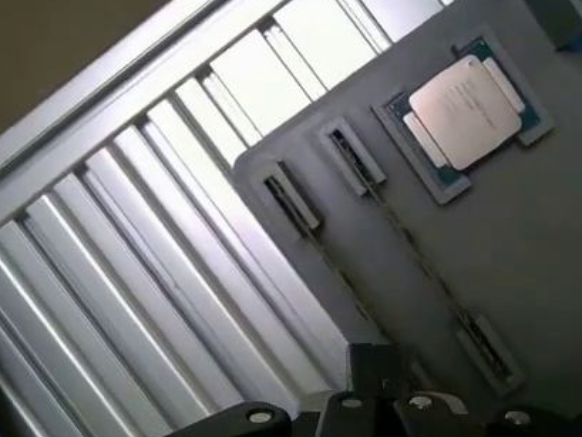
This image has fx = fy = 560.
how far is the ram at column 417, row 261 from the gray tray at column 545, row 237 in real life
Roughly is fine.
6 centimeters
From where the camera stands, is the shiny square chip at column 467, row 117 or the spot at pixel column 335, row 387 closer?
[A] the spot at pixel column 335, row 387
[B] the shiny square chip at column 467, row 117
B
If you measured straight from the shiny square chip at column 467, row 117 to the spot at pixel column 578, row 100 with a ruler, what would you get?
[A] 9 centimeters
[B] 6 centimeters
B
